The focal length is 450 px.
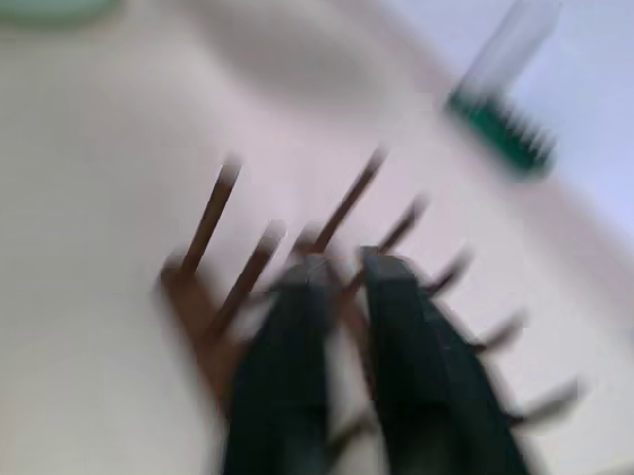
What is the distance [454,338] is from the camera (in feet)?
0.236

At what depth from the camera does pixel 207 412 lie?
0.226m

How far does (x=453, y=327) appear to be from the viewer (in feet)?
0.244

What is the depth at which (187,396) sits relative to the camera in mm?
227

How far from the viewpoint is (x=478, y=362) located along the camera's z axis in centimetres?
7.0
